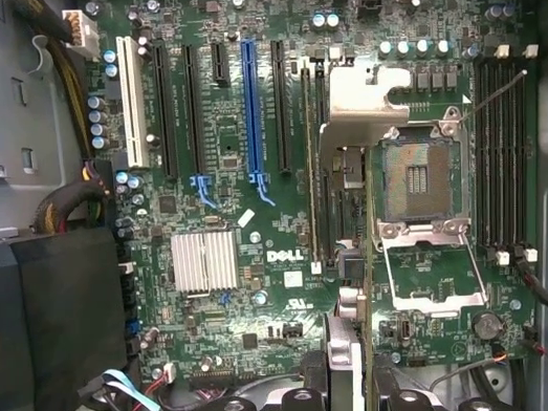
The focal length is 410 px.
Depth of the green motherboard from the viewer?
Measured from the camera, the green motherboard is 306 millimetres away.

The CPU socket less wide than 100 millimetres? Return a boolean.
True

Work out whether the CPU socket or the gpu is the more distant one.
Between the CPU socket and the gpu, the object deeper in the scene is the CPU socket.

